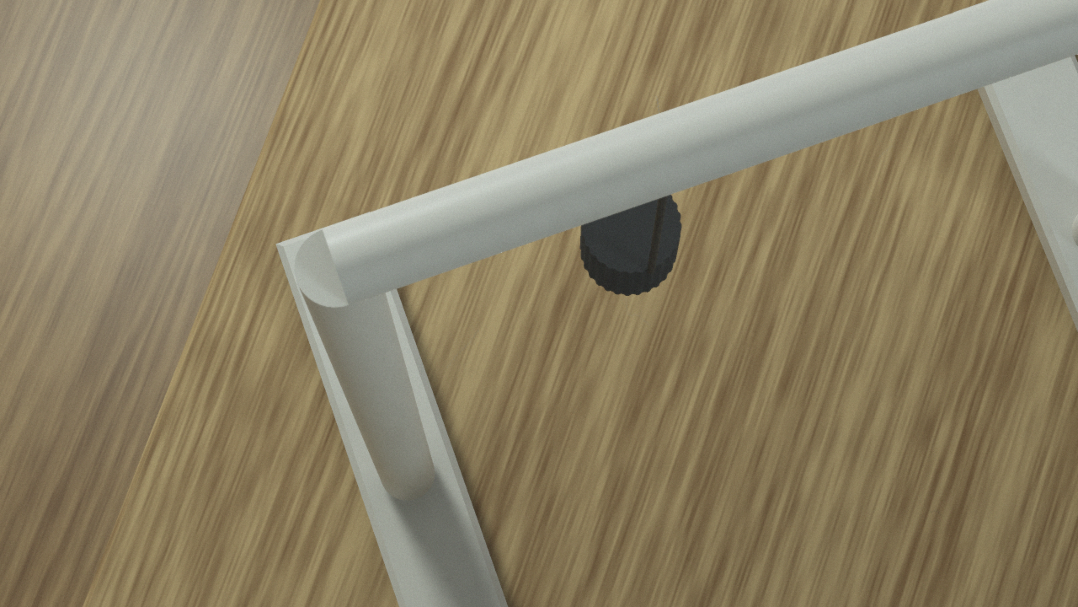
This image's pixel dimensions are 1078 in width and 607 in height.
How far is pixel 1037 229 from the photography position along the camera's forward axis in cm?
75.8

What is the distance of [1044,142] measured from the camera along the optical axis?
2.478 ft

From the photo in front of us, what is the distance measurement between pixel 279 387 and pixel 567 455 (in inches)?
3.53

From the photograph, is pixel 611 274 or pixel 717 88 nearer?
pixel 611 274

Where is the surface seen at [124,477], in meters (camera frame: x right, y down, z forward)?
(-0.273, 0.114, 1.632)

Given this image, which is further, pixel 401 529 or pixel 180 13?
pixel 180 13

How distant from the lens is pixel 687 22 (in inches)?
30.60

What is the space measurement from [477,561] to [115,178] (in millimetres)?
1001

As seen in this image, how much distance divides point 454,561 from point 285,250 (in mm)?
107

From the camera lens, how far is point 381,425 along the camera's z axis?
0.611 m

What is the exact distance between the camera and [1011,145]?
0.756m

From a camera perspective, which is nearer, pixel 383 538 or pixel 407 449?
pixel 407 449

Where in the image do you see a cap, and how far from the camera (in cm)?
(629, 248), 58.8 cm

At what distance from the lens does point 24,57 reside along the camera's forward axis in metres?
1.698

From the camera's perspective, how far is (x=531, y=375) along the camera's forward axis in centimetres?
75.2

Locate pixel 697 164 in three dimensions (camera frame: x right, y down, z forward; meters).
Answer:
(0.031, -0.027, 0.486)

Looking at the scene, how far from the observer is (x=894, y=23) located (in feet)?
2.549

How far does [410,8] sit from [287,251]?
9.0 cm
